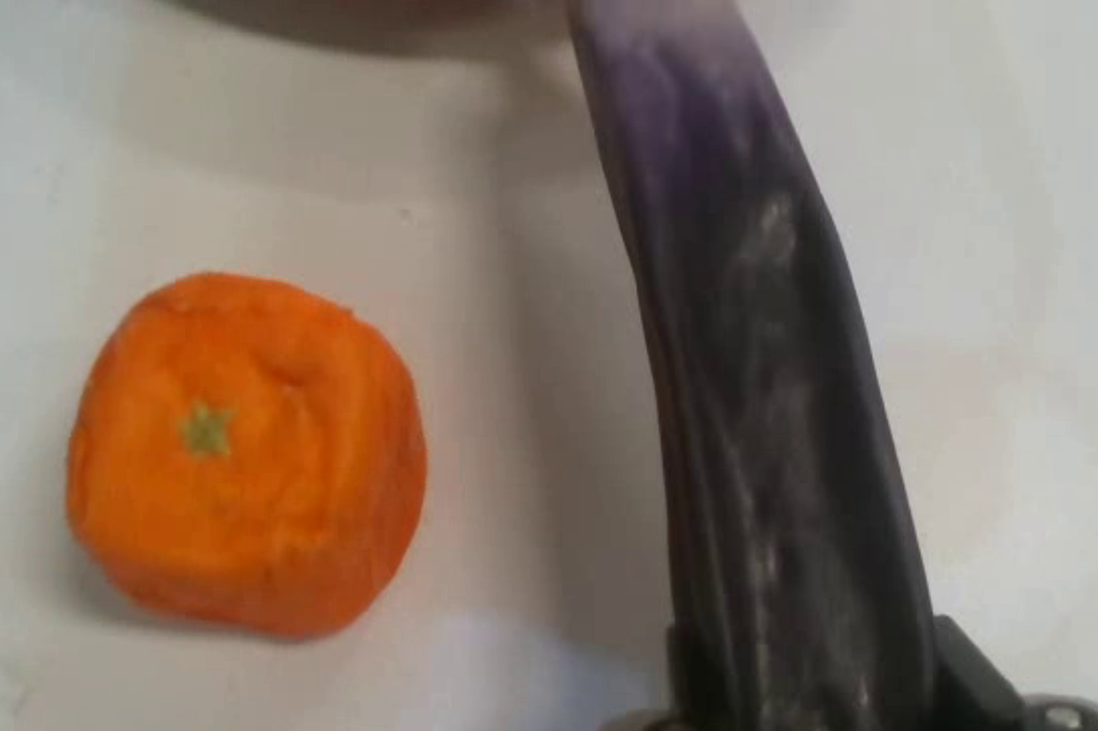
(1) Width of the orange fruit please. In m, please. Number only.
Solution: 0.065
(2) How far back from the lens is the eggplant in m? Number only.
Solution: 0.169
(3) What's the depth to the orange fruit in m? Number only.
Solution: 0.194
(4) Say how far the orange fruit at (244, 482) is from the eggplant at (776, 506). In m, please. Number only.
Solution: 0.084
